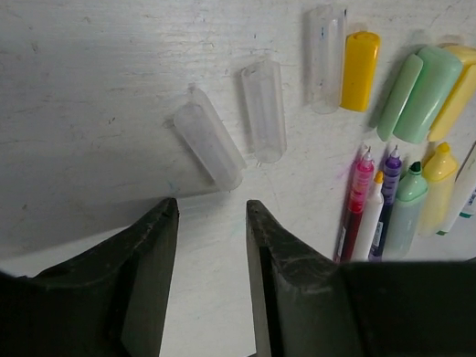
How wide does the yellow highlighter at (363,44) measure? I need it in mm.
12 mm
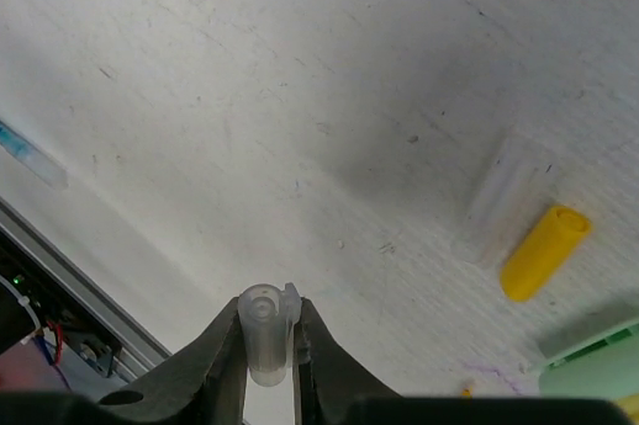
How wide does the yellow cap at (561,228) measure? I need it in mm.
12 mm
